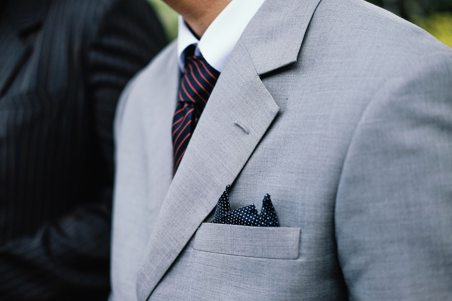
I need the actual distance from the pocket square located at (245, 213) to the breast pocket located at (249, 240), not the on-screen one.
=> Approximately 2.5 centimetres
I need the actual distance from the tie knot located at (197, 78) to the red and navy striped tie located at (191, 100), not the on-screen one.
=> Approximately 2.5 centimetres
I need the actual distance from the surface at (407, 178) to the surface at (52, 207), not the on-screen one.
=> Approximately 49.6 centimetres
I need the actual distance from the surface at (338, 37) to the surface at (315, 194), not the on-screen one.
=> Approximately 14.6 centimetres
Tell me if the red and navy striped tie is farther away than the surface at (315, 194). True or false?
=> True
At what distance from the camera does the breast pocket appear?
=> Approximately 45.4 centimetres
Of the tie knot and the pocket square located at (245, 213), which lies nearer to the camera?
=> The pocket square
